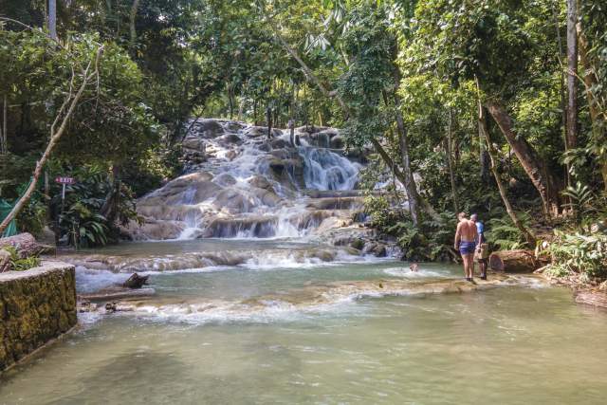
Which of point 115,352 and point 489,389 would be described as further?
point 115,352

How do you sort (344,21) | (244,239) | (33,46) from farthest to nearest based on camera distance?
(244,239), (344,21), (33,46)

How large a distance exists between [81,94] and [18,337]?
4128 millimetres

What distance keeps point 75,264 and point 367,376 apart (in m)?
9.98

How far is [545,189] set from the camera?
13.0 metres

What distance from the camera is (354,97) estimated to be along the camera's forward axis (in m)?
15.9

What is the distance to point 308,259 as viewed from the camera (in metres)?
14.2

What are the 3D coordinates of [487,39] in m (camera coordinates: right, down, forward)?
(3.74, -3.31, 9.26)

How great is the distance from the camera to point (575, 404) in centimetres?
376

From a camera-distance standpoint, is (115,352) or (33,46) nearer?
(115,352)

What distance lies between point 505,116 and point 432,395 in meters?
11.1

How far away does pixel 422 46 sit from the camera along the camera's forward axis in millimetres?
9773

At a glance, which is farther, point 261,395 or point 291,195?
point 291,195

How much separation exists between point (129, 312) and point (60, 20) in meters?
20.1

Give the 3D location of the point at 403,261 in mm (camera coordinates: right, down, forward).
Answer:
(3335, 1960, 15211)

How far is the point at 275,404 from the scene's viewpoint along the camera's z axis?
12.7 feet

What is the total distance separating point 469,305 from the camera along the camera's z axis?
777cm

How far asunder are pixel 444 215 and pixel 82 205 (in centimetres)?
1284

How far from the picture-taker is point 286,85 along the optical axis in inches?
813

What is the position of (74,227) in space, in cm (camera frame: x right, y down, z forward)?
(-795, 86, 1585)

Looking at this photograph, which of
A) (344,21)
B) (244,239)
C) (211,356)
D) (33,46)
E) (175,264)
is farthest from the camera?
(244,239)

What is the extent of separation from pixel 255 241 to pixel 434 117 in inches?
333

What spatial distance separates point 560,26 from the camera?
11875mm
